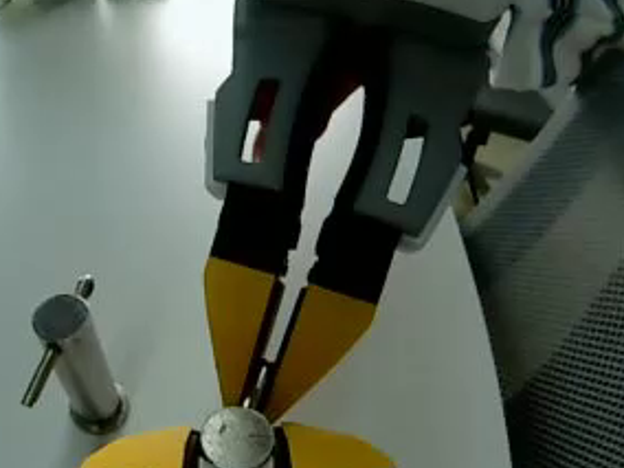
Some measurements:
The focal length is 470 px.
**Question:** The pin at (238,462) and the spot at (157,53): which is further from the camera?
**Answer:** The spot at (157,53)

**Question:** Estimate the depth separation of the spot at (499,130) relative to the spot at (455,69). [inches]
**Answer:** 44.4 inches

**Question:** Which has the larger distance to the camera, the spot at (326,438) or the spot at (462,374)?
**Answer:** The spot at (462,374)

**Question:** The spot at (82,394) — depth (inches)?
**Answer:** 5.8 inches

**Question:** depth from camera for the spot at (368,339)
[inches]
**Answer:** 8.9 inches

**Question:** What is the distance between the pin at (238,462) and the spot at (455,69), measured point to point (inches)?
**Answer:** 5.1 inches

